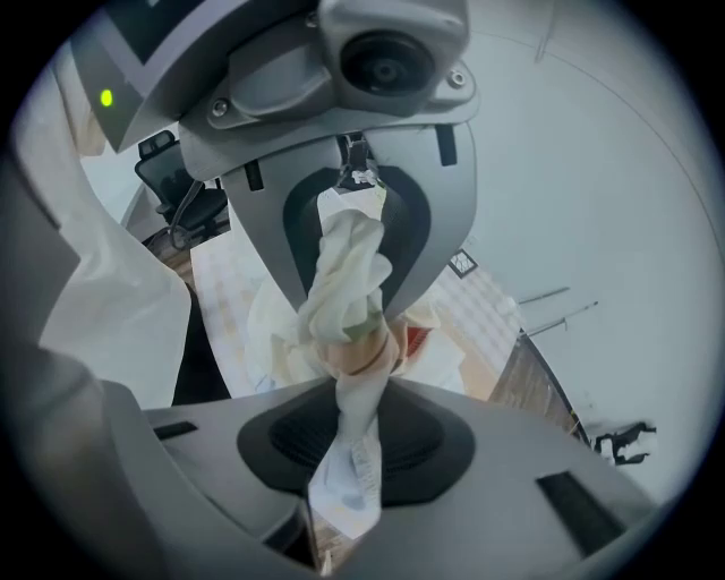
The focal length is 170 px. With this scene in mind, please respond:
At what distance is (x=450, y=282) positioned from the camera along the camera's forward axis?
1.875 feet

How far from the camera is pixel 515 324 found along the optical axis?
0.53 metres

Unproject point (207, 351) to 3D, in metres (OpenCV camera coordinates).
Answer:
(-0.376, 0.157, 0.322)

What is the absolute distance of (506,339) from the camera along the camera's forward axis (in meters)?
0.49

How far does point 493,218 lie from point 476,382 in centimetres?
136.6

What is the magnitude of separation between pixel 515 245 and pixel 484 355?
1.22m

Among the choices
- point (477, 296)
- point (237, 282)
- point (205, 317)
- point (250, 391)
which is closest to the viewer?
point (250, 391)

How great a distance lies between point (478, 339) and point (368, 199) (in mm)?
732

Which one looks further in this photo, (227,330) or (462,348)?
(462,348)

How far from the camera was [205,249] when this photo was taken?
45.6cm

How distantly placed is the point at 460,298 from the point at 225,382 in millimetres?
718

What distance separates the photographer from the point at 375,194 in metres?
0.74

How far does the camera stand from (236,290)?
1.355 ft

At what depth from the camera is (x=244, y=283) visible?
1.404 feet

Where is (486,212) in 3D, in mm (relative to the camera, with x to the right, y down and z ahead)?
(1050, -631, 1169)

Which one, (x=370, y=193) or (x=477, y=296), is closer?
(x=477, y=296)

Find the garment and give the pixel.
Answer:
(346,284)

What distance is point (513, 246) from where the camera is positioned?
1.11 m
